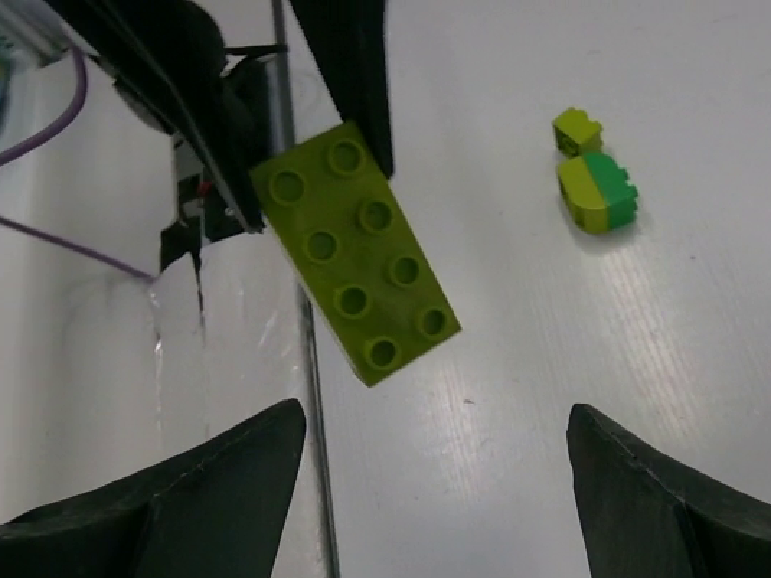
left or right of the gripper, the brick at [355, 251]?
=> Left
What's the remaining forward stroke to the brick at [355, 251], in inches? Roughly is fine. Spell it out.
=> One inch
